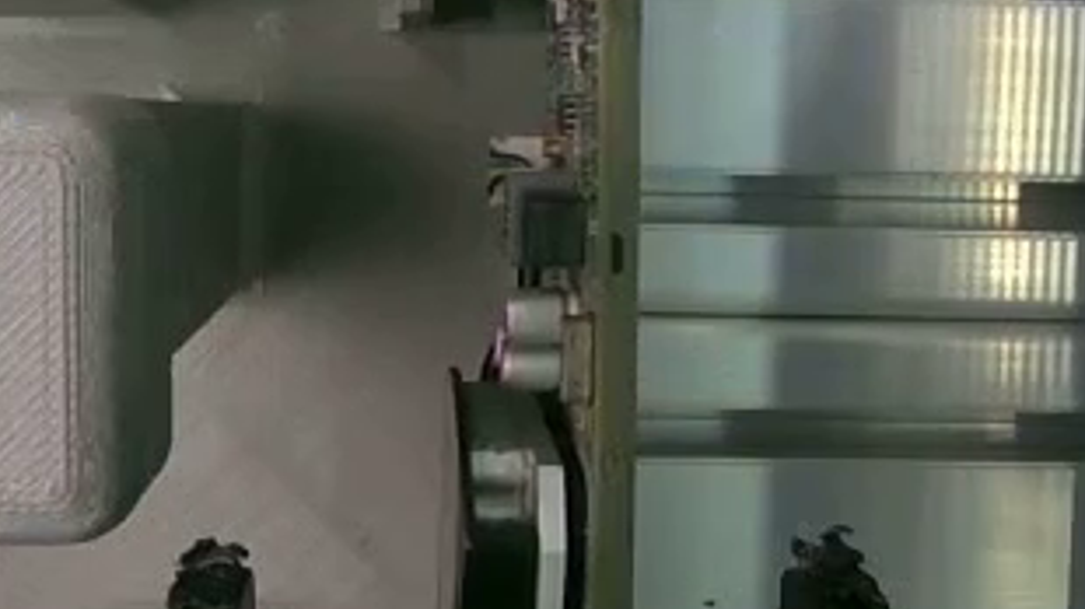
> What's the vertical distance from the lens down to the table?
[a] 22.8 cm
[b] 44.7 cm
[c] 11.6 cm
[a]
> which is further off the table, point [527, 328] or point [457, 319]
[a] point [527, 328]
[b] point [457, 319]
[a]
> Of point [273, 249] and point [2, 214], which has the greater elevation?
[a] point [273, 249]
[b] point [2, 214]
[b]
